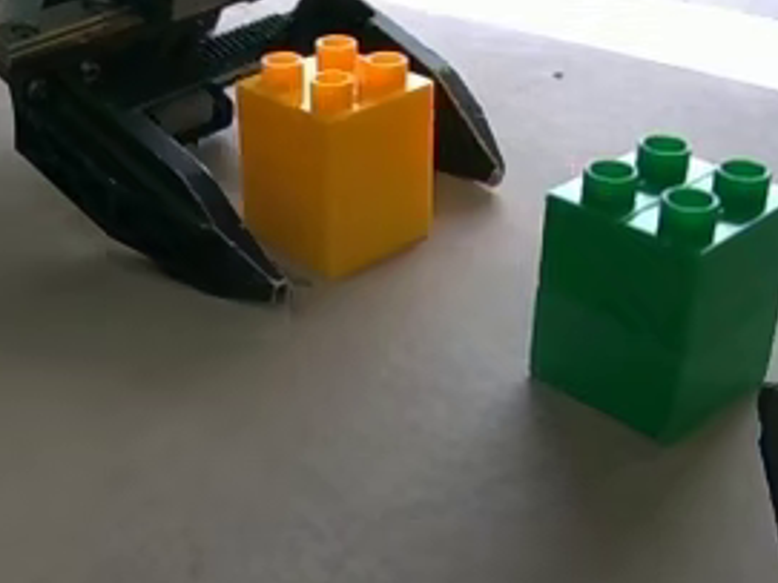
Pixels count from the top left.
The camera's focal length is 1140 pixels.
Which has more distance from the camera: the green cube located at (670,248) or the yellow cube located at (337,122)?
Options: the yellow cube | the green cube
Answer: the yellow cube
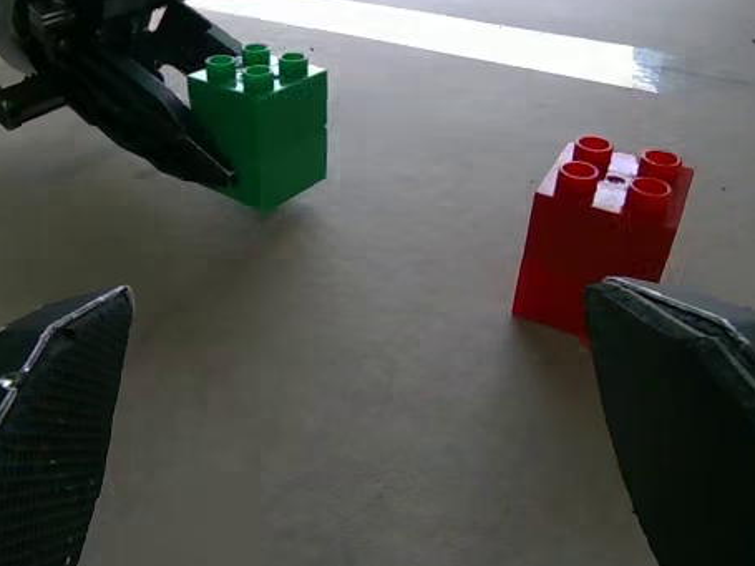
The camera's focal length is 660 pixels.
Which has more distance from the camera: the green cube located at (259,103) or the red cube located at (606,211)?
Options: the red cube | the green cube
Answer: the green cube
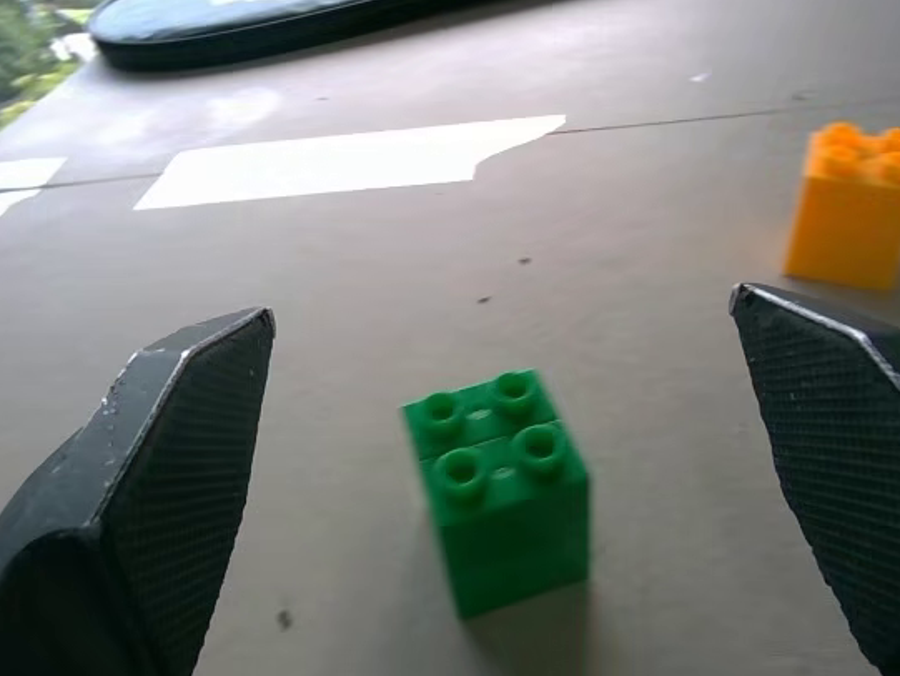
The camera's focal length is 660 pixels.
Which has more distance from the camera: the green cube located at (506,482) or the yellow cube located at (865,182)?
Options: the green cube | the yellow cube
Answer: the yellow cube
